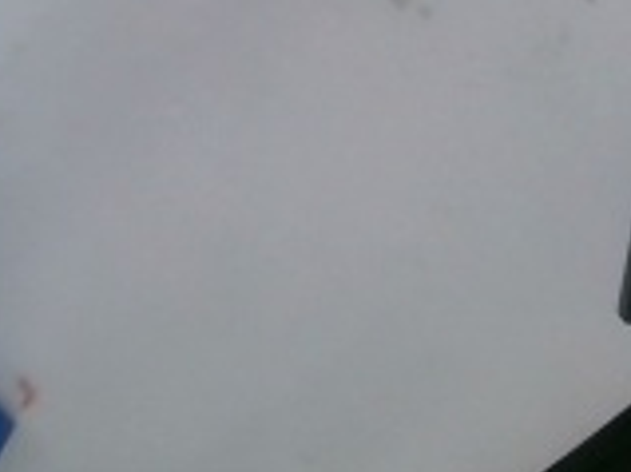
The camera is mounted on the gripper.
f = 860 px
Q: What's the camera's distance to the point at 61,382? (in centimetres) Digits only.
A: 30.4
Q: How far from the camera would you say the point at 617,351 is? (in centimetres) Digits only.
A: 31.8
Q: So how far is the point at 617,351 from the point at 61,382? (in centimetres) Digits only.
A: 19.4
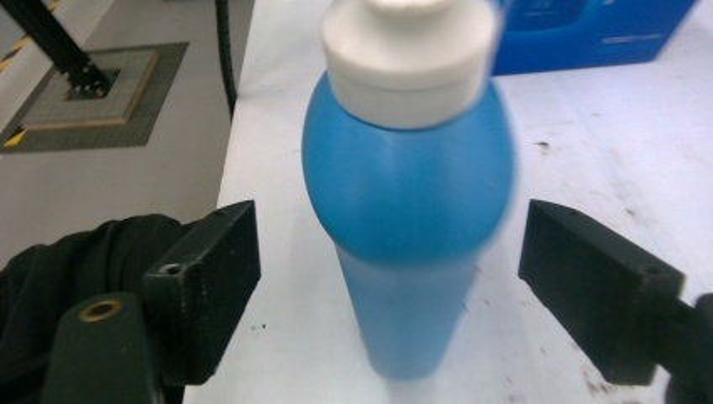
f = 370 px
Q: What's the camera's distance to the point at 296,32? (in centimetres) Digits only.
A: 40.3
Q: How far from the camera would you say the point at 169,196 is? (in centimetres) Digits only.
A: 112.8
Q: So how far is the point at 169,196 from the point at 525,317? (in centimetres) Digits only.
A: 114.1
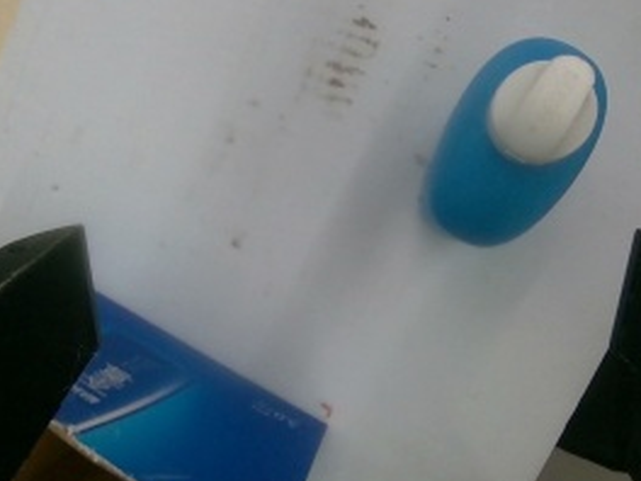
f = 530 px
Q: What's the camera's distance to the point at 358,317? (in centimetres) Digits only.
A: 37.7
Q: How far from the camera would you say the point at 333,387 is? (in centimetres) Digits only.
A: 38.2
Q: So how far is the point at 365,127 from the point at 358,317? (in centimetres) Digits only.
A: 13.3
